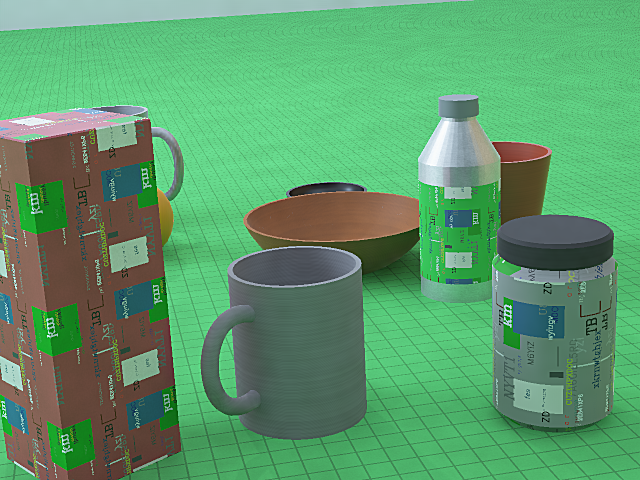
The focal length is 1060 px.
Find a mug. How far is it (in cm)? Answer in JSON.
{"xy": [292, 343], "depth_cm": 58.4}
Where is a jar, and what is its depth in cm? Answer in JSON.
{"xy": [554, 322], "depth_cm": 57.0}
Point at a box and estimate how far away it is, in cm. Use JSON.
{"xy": [83, 298], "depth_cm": 53.1}
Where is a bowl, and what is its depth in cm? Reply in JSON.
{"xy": [340, 224], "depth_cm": 96.6}
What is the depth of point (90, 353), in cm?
53.9
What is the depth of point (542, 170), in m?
0.86
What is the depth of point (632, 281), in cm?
83.3
